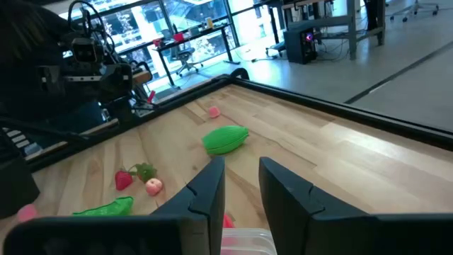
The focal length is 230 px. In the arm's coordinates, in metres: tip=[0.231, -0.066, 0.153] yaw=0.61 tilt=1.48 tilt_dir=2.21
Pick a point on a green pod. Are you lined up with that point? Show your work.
Green pod: at (225, 138)
Going straight down, the gripper lands: below the image
Offset right in the image ≈ -0.053 m
Offset up in the image ≈ 0.287 m
Image right, in the arm's axes = (cos(yaw), sin(yaw)) = (cos(0.61), sin(0.61)) = (0.820, 0.573)
Image up, in the arm's axes = (-sin(yaw), cos(yaw)) = (-0.573, 0.820)
Move = offset right × image right + offset up × image up = -0.053 × (0.820, 0.573) + 0.287 × (-0.573, 0.820) = (-0.208, 0.205) m
Target = tip + move = (0.231, -0.066) + (-0.208, 0.205) = (0.023, 0.139) m
Length of the move = √((-0.208)² + 0.205²) = 0.292 m
Lined up (within 0.02 m)? 0.292 ≥ 0.02, so no
